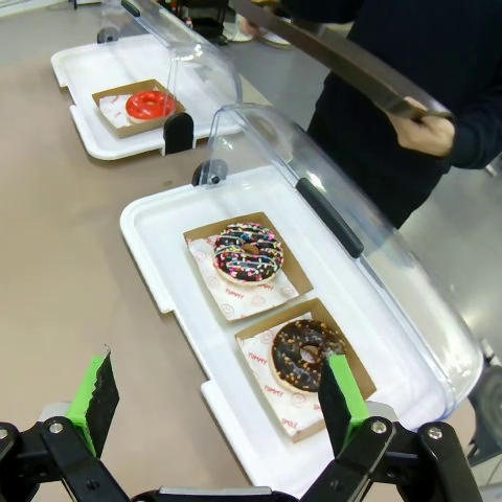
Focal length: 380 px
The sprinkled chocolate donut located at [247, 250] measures 3.6 in across.
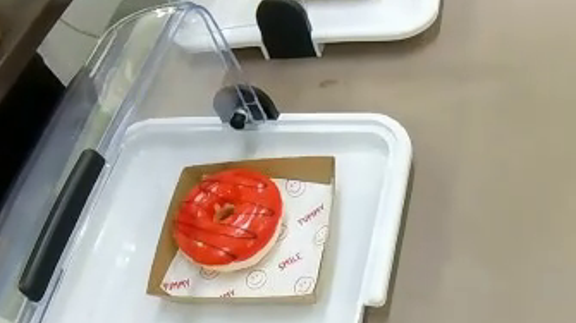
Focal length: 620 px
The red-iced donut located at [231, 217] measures 3.3 in across.
